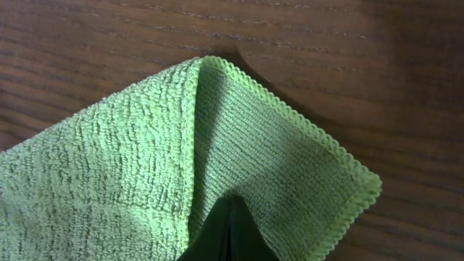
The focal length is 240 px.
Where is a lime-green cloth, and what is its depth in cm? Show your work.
Position in the image: (109, 196)
Edge pixels: (190, 60), (190, 238)
Size in the image = 238 - 60 = 178 px
Real size ≈ 7.6 cm
Distance = focal length × real size / size in the image = 240 × 7.6 / 178 = 10.2 cm
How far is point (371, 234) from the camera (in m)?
0.090
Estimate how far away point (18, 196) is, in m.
0.113
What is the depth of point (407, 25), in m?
0.090
